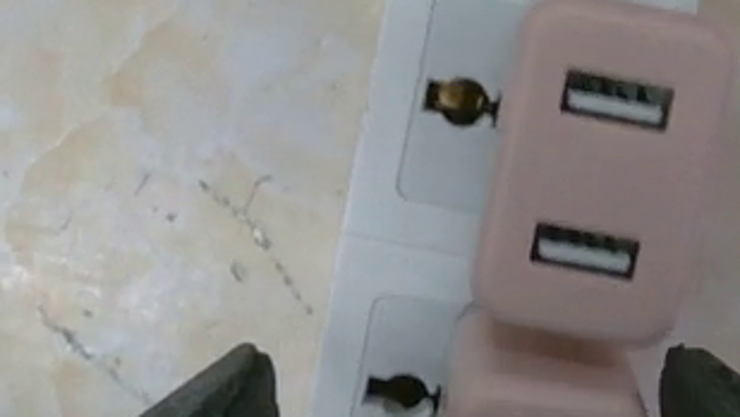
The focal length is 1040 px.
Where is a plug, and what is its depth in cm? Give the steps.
Pixel: (626, 65)
Opposite edges: (571, 334), (632, 4)
Apparent size = √((632 − 571)² + (334 − 4)²) = 336 px
Real size ≈ 3.9 cm
Depth = focal length × real size / apparent size = 1040 × 3.9 / 336 = 12.1 cm
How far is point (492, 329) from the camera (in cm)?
13.3
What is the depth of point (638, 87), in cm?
11.9
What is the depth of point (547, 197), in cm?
12.0
